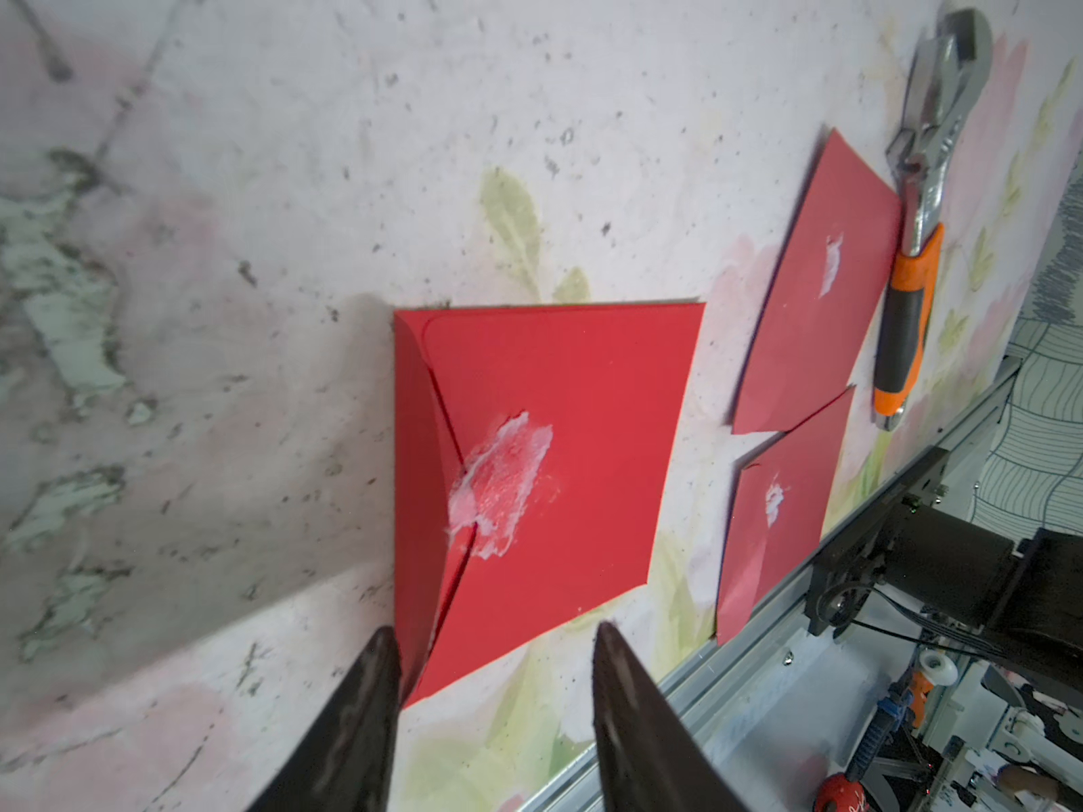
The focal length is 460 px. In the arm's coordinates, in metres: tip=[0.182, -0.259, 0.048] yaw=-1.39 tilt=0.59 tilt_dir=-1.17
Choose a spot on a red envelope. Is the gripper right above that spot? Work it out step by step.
Red envelope: at (538, 396)
Where the gripper would land: (442, 579)
Offset right in the image ≈ 0.036 m
Offset up in the image ≈ 0.036 m
Image right, in the arm's axes = (cos(yaw), sin(yaw)) = (cos(-1.39), sin(-1.39)) = (0.180, -0.984)
Image up, in the arm's axes = (-sin(yaw), cos(yaw)) = (0.984, 0.180)
Move = offset right × image right + offset up × image up = 0.036 × (0.180, -0.984) + 0.036 × (0.984, 0.180) = (0.042, -0.029) m
Goal = tip + move = (0.182, -0.259) + (0.042, -0.029) = (0.224, -0.288) m
Length of the move = √(0.042² + (-0.029)²) = 0.051 m
Lined up (within 0.02 m)? 0.051 ≥ 0.02, so no
